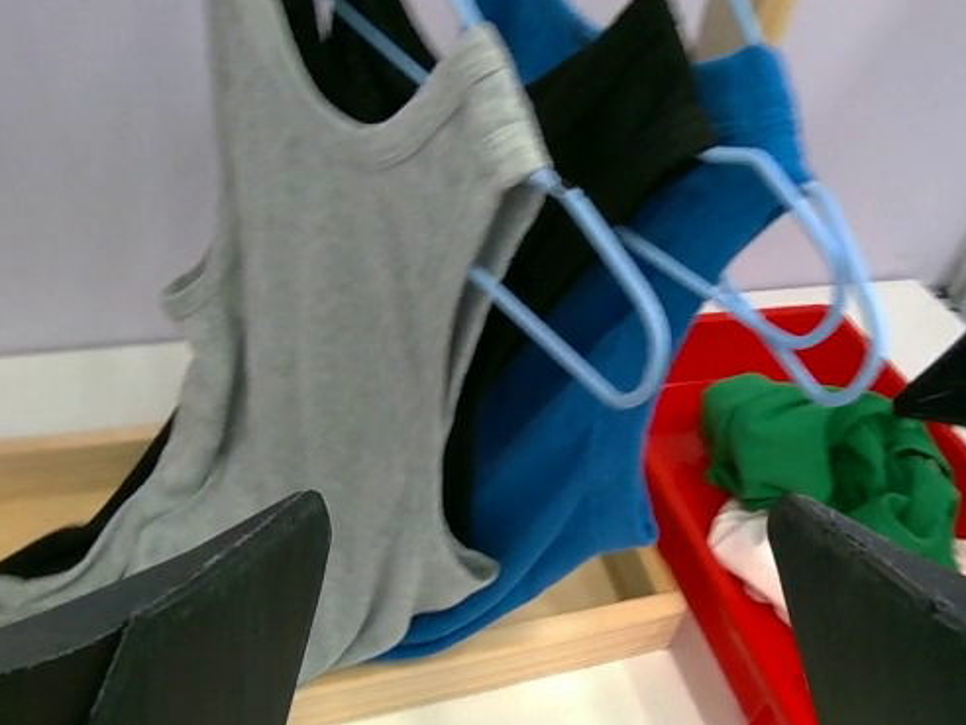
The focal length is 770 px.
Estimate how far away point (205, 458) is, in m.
0.462
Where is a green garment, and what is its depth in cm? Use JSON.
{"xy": [872, 464], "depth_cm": 61.1}
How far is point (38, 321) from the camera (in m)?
0.654
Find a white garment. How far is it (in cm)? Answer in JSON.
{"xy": [739, 539], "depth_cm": 58.8}
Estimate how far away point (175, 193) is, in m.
0.620
